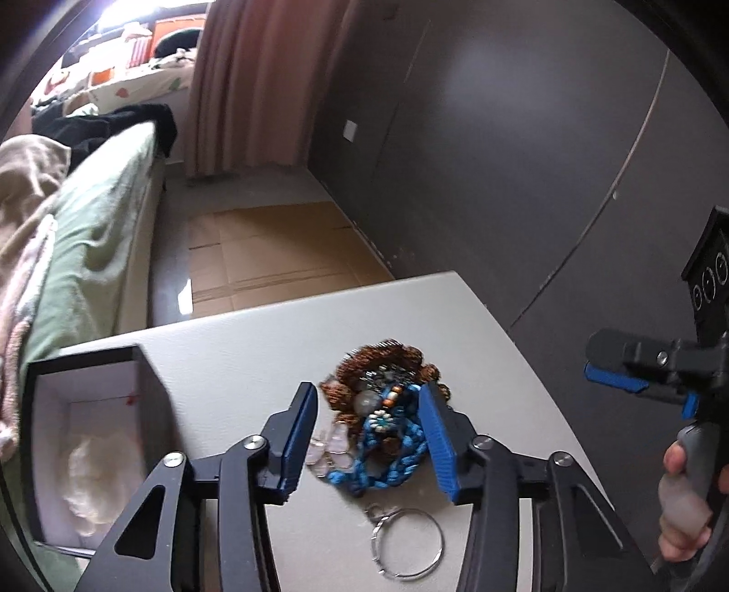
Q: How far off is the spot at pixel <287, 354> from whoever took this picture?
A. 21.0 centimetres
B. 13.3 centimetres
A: A
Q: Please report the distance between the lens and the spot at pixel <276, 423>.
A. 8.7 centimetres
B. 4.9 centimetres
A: A
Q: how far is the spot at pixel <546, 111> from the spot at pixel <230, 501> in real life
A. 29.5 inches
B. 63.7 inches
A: A
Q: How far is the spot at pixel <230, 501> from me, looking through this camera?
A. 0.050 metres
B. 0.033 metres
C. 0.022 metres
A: A
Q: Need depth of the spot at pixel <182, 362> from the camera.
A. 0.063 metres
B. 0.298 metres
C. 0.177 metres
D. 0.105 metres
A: C
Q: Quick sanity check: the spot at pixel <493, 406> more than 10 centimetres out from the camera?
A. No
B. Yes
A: B
